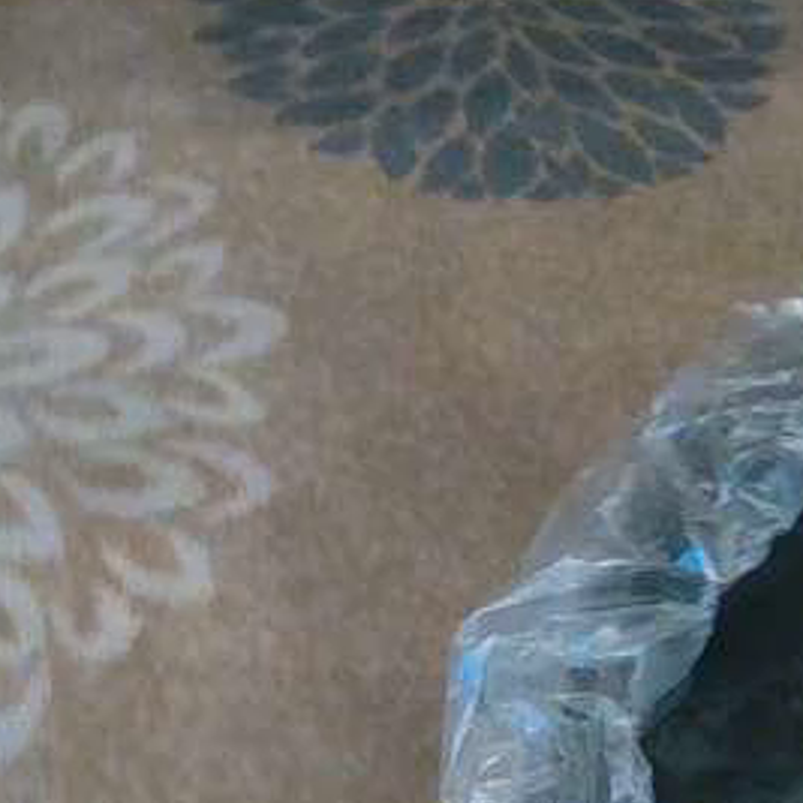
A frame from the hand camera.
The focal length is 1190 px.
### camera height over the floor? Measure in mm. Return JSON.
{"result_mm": 479}

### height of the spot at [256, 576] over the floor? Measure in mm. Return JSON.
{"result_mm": 0}

